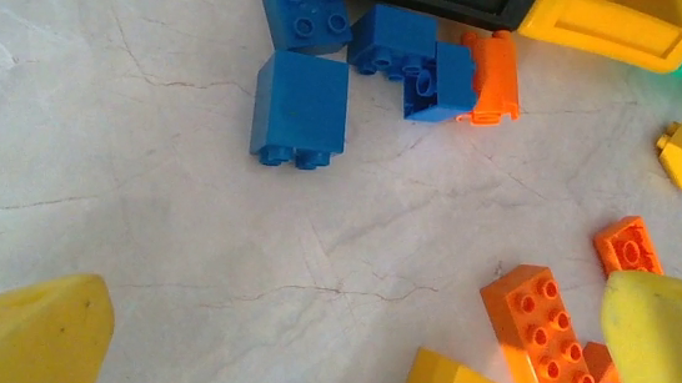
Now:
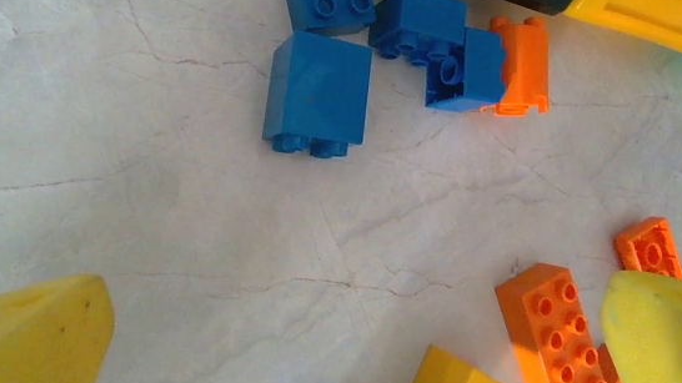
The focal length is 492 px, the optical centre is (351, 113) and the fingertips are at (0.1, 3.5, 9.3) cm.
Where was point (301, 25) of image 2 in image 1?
[282, 45]
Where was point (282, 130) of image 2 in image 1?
[267, 142]
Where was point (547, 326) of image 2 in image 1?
[531, 323]
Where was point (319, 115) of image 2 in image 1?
[301, 127]
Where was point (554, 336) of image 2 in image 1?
[538, 332]
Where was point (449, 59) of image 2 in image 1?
[423, 72]
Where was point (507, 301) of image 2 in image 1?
[492, 301]
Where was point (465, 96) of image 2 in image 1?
[438, 105]
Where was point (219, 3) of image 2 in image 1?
[204, 28]
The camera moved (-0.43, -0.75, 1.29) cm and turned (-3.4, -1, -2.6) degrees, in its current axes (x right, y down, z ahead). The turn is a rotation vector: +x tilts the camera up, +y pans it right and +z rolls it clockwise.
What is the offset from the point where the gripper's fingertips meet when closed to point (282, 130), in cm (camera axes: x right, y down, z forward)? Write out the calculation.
Match in image 1: (267, 142)
Lens distortion: small
With the camera's turn undone = (267, 142) rotated by (3.4, 1, 2.6) degrees = (275, 109)
Shift in y = 109 - 130 = -21 px
Pixels from centre = 109 - 113 = -4 px
Depth = (focal length * move down - pixels from centre * move ahead) / shift = (492 * (-0.75) - (-4) * 1.29) / (-21) = (-369 - (-5.16)) / (-21) = -363.84 / (-21) = 17.3 cm
Right of the camera = (x - centre x) * depth / focal length = (282 - 351) * 17.3 / 492 = -2.4 cm
Down from the camera = (y - centre y) * depth / focal length = (130 - 113) * 17.3 / 492 = 0.6 cm
From the fingertips = (right, down, depth) - fingertips = (-2.4, 0.6, 17.3) - (0.1, 3.5, 9.3) = (-2.5, -2.9, 8.0) cm
If I closed now, would that point be between the fingertips? no
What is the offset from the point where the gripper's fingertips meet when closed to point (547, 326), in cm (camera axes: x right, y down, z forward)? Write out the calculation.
Match in image 1: (531, 323)
Lens distortion: small
With the camera's turn undone = (531, 323) rotated by (3.4, 1, 2.6) degrees = (527, 298)
Shift in y = 298 - 326 = -28 px
Pixels from centre = 298 - 113 = 185 px
Depth = (focal length * move down - pixels from centre * move ahead) / shift = (492 * (-0.75) - 185 * 1.29) / (-28) = (-369 - 238.65) / (-28) = -607.65 / (-28) = 21.7 cm
Right of the camera ~ 8.8 cm
Down from the camera ~ 9.5 cm
From the fingertips = (right, down, depth) - fingertips = (8.8, 9.5, 21.7) - (0.1, 3.5, 9.3) = (8.7, 6.0, 12.4) cm
If I closed now, would that point be between the fingertips? no
